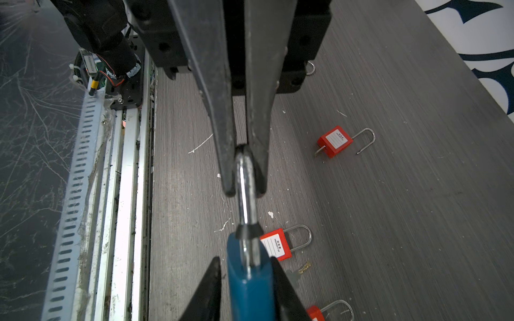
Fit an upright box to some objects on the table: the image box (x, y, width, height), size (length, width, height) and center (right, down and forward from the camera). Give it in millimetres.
1. red padlock: [315, 126, 61, 32], [109, 50, 23], [155, -30, 340] mm

